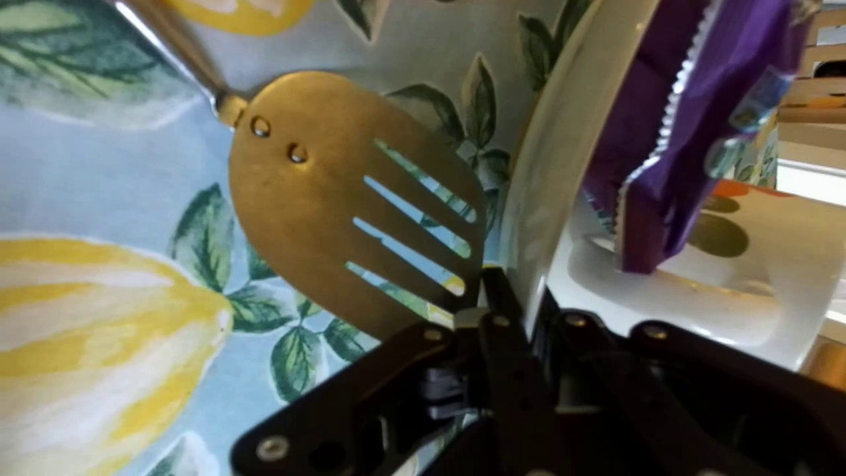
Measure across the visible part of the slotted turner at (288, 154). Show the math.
Physical size ~ 4.9 cm
Opposite edges: (240, 222), (344, 78)
Size in pixels = sqrt((344 - 240)**2 + (222 - 78)**2) = 178 px
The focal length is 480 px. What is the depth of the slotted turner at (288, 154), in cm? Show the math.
Depth = focal length * physical size / size in pixels = 480 * 4.9 / 178 = 13.2 cm
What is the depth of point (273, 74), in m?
0.12
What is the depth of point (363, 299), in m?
0.16
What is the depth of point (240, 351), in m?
0.14
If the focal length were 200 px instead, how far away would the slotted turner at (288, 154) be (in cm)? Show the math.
Depth = focal length * physical size / size in pixels = 200 * 4.9 / 178 = 5.5 cm
